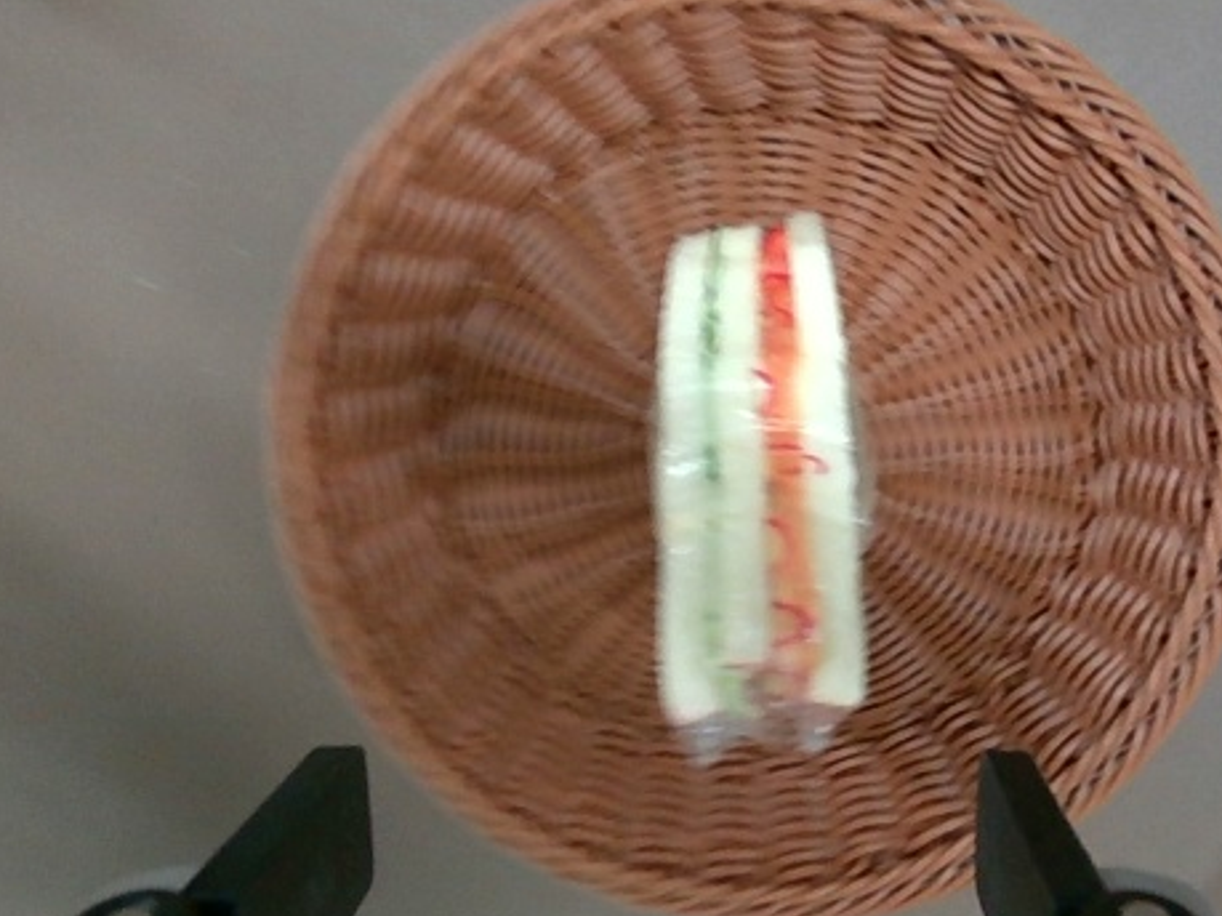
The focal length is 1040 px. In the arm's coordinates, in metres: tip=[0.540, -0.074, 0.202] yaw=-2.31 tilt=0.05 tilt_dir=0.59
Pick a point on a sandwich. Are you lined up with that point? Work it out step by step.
Sandwich: pixel (760, 480)
Where the gripper would land: (720, 615)
Offset right in the picture: about 0.008 m
Offset up in the picture: about 0.028 m
Picture right, in the arm's axes = (cos(yaw), sin(yaw)) = (cos(-2.31), sin(-2.31)) = (-0.674, -0.739)
Picture up, in the arm's axes = (-sin(yaw), cos(yaw)) = (0.739, -0.674)
Move = offset right * picture right + offset up * picture up = 0.008 * (-0.674, -0.739) + 0.028 * (0.739, -0.674) = (0.015, -0.025) m
Target = tip + move = (0.540, -0.074) + (0.015, -0.025) = (0.555, -0.099) m
Length of the move = sqrt(0.015^2 + (-0.025)^2) = 0.029 m
Lined up (within 0.02 m)? 0.029 >= 0.02, so no
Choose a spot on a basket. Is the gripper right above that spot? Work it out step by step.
Basket: pixel (1068, 315)
Where the gripper would land: (720, 615)
Offset right in the picture: about 0.103 m
Offset up in the picture: about 0.063 m
Picture right, in the arm's axes = (cos(yaw), sin(yaw)) = (cos(-2.31), sin(-2.31)) = (-0.674, -0.739)
Picture up, in the arm's axes = (-sin(yaw), cos(yaw)) = (0.739, -0.674)
Move = offset right * picture right + offset up * picture up = 0.103 * (-0.674, -0.739) + 0.063 * (0.739, -0.674) = (-0.023, -0.119) m
Target = tip + move = (0.540, -0.074) + (-0.023, -0.119) = (0.517, -0.193) m
Length of the move = sqrt((-0.023)^2 + (-0.119)^2) = 0.121 m
Lined up (within 0.02 m)? 0.121 >= 0.02, so no
